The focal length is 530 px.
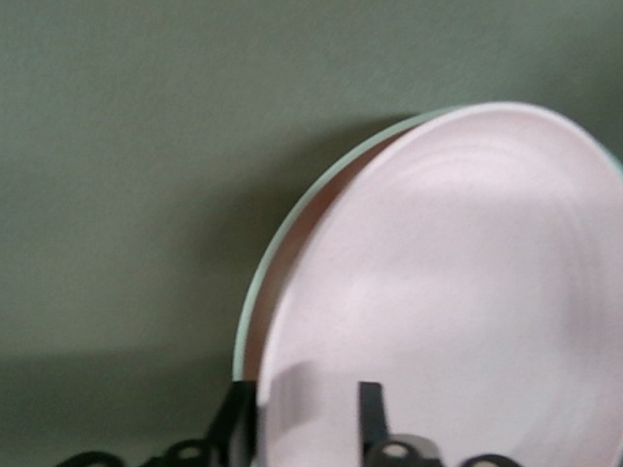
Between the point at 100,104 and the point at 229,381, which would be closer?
the point at 100,104

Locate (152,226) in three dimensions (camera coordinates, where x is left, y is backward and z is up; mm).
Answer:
(56, -189, 3)

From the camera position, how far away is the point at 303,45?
193mm

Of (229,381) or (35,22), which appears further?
(229,381)

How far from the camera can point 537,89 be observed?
8.63 inches

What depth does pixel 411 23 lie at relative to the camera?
20.2cm

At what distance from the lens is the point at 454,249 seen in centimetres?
20.3

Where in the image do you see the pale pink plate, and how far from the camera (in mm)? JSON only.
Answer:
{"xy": [469, 311], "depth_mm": 210}

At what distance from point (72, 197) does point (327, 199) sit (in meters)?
0.087

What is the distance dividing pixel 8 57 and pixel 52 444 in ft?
0.437

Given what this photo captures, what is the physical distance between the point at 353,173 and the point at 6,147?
0.373 ft

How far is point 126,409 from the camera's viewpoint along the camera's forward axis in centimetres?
19.5

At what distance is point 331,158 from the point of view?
7.94 inches

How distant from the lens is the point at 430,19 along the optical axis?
8.03 inches

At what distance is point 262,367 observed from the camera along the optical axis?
0.526ft

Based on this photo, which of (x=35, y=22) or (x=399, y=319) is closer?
(x=35, y=22)

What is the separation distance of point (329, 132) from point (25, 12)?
10.7 centimetres

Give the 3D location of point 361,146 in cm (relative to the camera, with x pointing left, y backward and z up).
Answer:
(-1.9, -19.9, 3.3)
